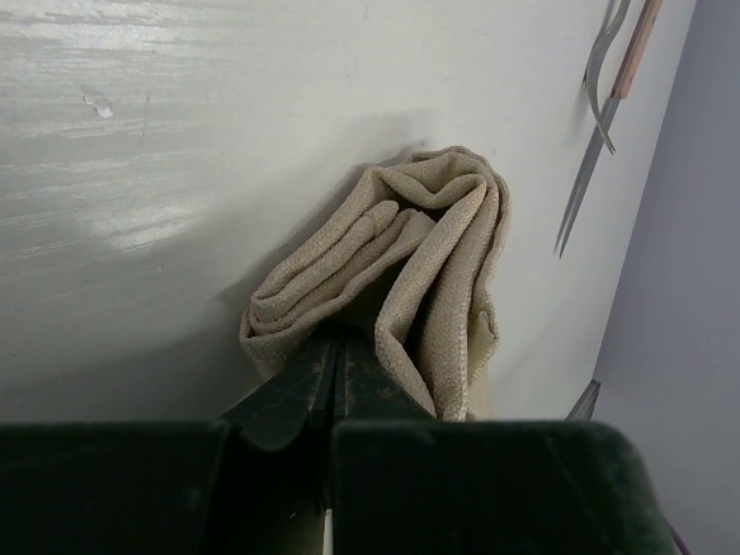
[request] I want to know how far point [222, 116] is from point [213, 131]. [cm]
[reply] 0.4 centimetres
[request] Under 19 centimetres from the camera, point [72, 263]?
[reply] yes
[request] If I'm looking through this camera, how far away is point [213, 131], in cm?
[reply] 10.6 centimetres
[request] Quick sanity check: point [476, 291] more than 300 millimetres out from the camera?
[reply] no
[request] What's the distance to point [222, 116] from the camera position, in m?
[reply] 0.107 metres
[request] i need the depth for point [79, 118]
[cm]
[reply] 8.4 centimetres
